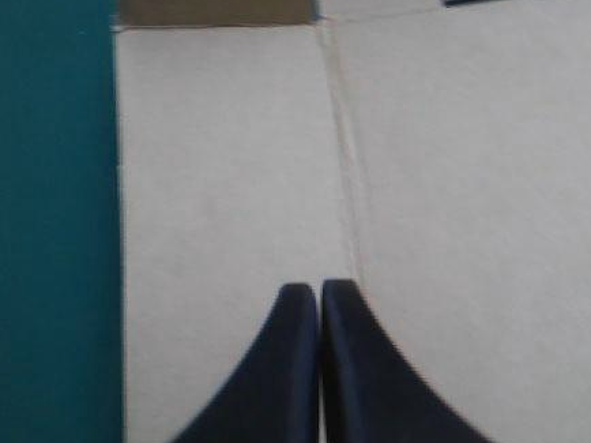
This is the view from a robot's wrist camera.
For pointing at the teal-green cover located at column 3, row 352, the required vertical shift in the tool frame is down.
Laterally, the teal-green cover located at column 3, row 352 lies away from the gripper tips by 13 cm left.
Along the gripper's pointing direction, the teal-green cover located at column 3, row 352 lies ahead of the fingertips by 15 cm.
